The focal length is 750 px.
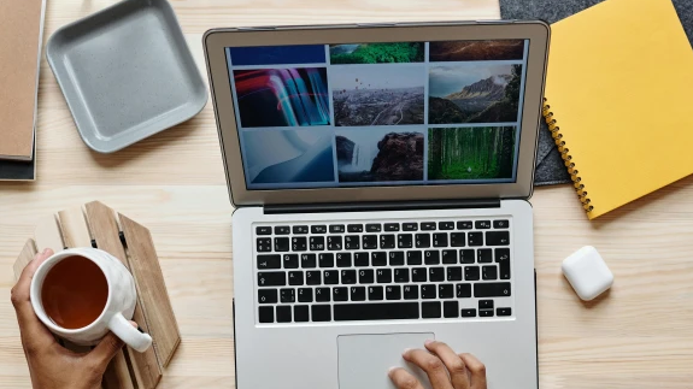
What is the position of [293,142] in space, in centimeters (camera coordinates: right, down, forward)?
(-5, -5, 77)

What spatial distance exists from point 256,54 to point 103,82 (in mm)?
296

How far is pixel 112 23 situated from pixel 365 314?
46 centimetres

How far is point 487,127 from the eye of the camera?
2.45 ft

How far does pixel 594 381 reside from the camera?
0.83 meters

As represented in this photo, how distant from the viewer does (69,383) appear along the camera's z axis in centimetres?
80

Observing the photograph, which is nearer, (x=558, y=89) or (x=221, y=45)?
(x=221, y=45)

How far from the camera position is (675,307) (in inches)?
32.9

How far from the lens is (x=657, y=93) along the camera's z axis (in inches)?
34.1

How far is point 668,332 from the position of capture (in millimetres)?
833

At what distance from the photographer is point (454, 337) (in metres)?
0.81

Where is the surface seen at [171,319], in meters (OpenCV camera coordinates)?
(-0.20, 0.14, 0.86)

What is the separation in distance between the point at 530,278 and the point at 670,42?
34 cm

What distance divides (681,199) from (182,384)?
611mm

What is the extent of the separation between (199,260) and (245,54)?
0.29 meters

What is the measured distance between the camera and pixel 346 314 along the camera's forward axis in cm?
82

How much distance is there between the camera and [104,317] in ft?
2.45

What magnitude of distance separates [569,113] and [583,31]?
102mm

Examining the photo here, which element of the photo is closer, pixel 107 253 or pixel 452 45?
pixel 452 45

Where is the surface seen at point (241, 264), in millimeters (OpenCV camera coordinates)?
(-113, 76, 826)
